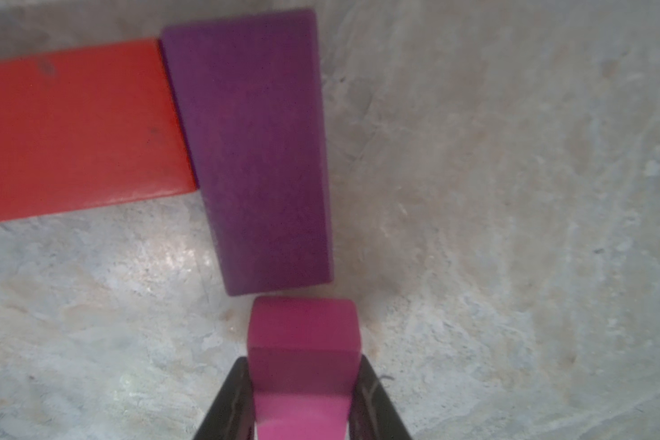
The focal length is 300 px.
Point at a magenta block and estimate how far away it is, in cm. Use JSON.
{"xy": [304, 332], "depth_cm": 8.6}
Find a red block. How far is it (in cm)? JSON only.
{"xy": [53, 132], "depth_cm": 6.1}
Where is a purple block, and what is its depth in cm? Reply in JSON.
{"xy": [241, 65], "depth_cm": 5.8}
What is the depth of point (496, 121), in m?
0.082
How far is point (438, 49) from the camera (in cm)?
7.4
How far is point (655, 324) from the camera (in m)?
0.117
